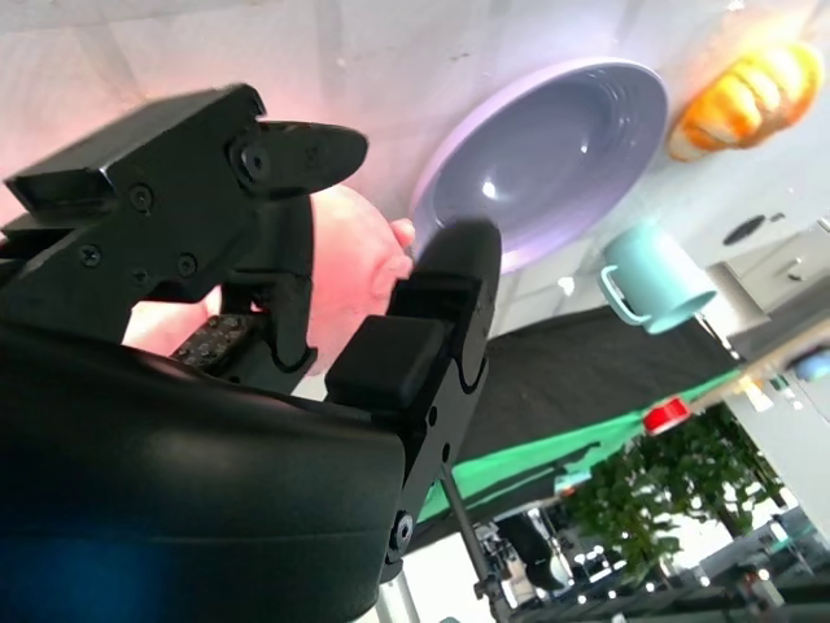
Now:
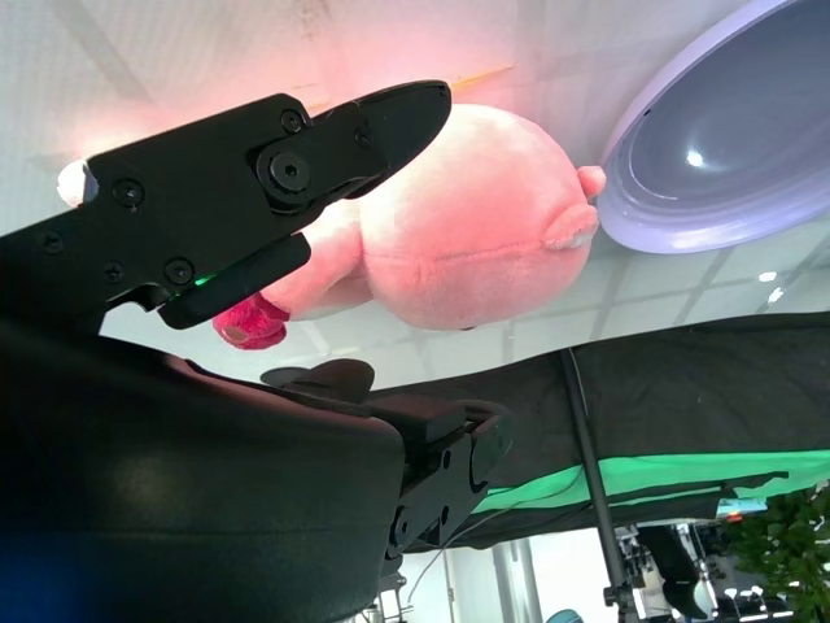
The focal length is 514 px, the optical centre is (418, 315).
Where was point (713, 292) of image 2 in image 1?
[517, 304]
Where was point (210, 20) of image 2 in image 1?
[17, 114]
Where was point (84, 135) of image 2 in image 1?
out of view
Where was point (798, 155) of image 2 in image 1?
[555, 193]
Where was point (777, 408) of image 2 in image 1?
[583, 390]
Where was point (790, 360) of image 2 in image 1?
[585, 348]
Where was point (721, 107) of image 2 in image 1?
[494, 162]
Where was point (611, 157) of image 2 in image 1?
[417, 208]
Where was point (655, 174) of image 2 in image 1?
[454, 217]
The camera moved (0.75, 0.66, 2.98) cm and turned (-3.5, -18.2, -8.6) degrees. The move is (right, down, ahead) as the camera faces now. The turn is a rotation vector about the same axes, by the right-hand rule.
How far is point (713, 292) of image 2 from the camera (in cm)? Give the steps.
In image 1: (517, 304)
Lens distortion: small
Without the rotation = (517, 304) rotated by (3.5, 18.2, 8.6) degrees = (707, 299)
Disparity in y = 299 - 292 = 7 px, too small to triangulate
Depth: about 47.9 cm
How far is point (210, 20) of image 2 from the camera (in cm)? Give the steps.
In image 1: (17, 114)
Lens distortion: small
Without the rotation = (17, 114) rotated by (3.5, 18.2, 8.6) degrees = (256, 73)
Disparity in y = 73 - 20 = 53 px
Pixels from centre = 73 - 315 = -242 px
Depth = (focal length * move down - pixels from centre * move ahead) / disparity = (514 * 0.66 - (-242) * 2.98) / 53 = (339.24 - (-721.16)) / 53 = 1060.4 / 53 = 20.0 cm
